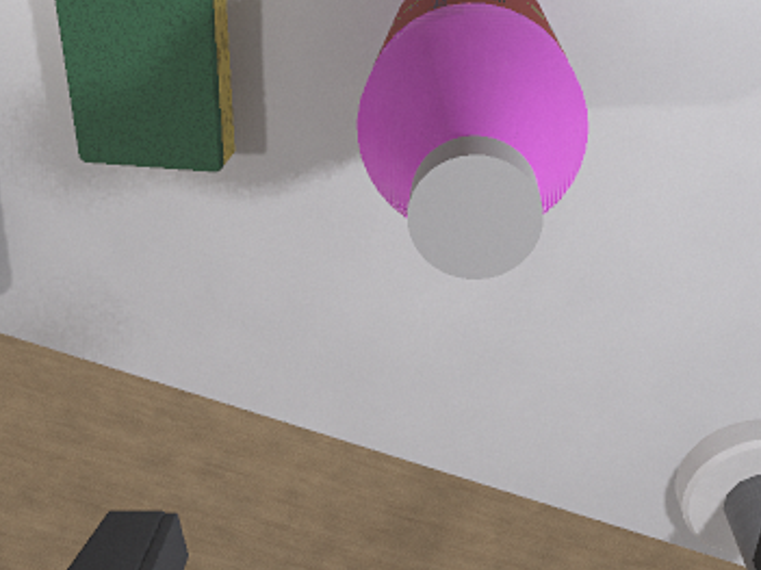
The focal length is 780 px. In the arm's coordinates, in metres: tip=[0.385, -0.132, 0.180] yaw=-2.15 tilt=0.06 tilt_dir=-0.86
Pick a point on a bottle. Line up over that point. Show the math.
Bottle: at (471, 94)
Spot straight below the gripper: (468, 237)
Gap right in the picture ≈ 0.001 m
Gap up in the picture ≈ 0.048 m
Picture right, in the arm's axes = (cos(yaw), sin(yaw)) = (cos(-2.15), sin(-2.15)) = (-0.547, -0.837)
Picture up, in the arm's axes = (-sin(yaw), cos(yaw)) = (0.837, -0.547)
Move = gap right × picture right + gap up × picture up = 0.001 × (-0.547, -0.837) + 0.048 × (0.837, -0.547) = (0.040, -0.027) m
Target = tip + move = (0.385, -0.132) + (0.040, -0.027) = (0.425, -0.159) m
Distance to move = √(0.040² + (-0.027)²) = 0.048 m
Already lined up (within 0.02 m)? 0.048 ≥ 0.02, so no
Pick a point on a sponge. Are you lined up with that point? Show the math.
Sponge: at (144, 46)
Spot straight below the gripper: (468, 237)
Gap right in the picture ≈ -0.135 m
Gap up in the picture ≈ 0.030 m
Picture right, in the arm's axes = (cos(yaw), sin(yaw)) = (cos(-2.15), sin(-2.15)) = (-0.547, -0.837)
Picture up, in the arm's axes = (-sin(yaw), cos(yaw)) = (0.837, -0.547)
Move = gap right × picture right + gap up × picture up = -0.135 × (-0.547, -0.837) + 0.030 × (0.837, -0.547) = (0.099, 0.097) m
Target = tip + move = (0.385, -0.132) + (0.099, 0.097) = (0.484, -0.035) m
Distance to move = √(0.099² + 0.097²) = 0.139 m
Lined up (within 0.02 m)? 0.139 ≥ 0.02, so no
